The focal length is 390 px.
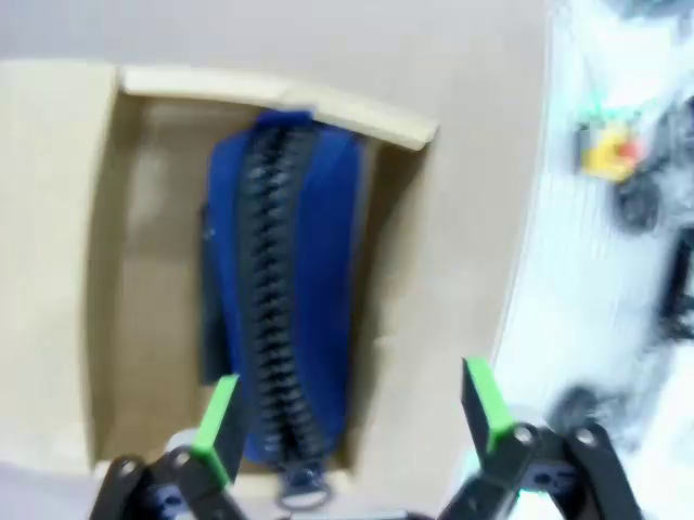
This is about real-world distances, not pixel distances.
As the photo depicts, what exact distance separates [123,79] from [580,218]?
65.9 centimetres

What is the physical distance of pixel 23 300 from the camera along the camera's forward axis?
0.163 m

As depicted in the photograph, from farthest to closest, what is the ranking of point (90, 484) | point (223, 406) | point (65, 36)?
point (90, 484), point (65, 36), point (223, 406)

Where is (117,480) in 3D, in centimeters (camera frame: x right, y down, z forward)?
(-5.8, 5.5, 7.7)

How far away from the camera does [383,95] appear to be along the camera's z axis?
11.78 inches

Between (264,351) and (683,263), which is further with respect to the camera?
(683,263)

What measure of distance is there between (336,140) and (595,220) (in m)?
0.596

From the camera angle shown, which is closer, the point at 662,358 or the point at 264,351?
the point at 264,351

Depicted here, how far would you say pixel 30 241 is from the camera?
16.1 cm

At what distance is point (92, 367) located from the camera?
0.195m

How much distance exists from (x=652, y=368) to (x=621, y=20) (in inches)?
30.17

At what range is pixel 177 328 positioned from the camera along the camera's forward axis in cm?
27.7

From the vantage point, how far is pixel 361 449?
0.254 m

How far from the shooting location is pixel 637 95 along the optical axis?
45.9 cm

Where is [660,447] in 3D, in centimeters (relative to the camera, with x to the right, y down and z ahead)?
(82.4, 48.0, 70.9)

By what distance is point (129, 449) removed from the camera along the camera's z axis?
214mm

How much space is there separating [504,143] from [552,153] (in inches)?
10.30

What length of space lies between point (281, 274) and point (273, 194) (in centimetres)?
3.7

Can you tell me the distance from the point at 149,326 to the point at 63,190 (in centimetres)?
13.5

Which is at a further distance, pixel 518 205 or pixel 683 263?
pixel 683 263

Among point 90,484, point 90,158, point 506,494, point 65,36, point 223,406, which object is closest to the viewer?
point 506,494

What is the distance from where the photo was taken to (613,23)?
0.485m

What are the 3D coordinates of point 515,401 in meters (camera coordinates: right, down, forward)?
(0.283, 0.229, 0.594)
